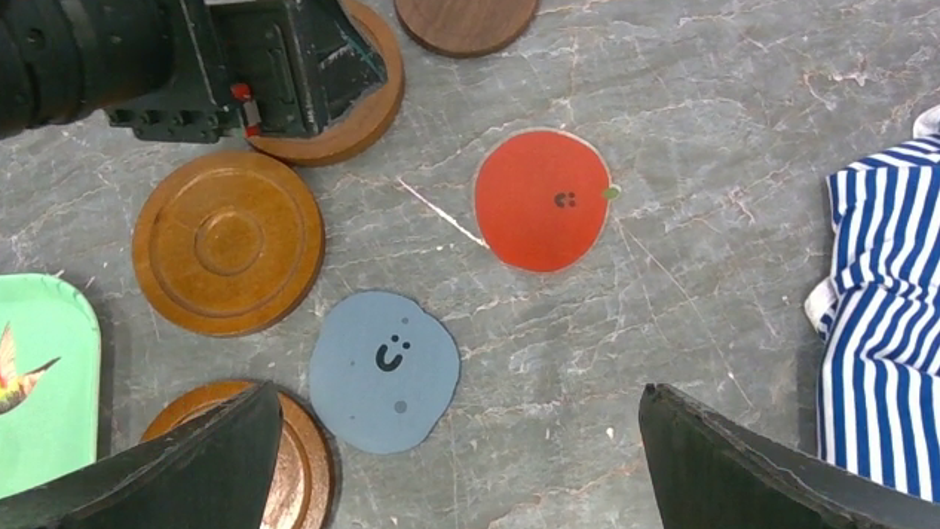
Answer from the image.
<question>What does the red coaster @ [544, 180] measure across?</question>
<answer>7.8 cm</answer>
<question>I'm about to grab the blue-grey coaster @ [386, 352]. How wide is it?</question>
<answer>8.0 cm</answer>
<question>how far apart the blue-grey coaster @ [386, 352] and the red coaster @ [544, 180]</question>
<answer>13.4 cm</answer>
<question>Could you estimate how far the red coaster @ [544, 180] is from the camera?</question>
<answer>37.2 cm</answer>
